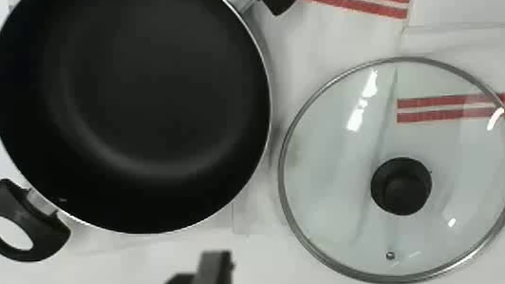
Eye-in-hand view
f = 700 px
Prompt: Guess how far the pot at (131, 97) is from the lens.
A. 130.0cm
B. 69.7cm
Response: B

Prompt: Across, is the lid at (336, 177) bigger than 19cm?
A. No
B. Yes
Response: B

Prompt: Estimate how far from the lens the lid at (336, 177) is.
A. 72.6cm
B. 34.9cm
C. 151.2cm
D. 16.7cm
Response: A

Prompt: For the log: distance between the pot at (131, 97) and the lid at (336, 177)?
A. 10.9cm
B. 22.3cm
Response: B

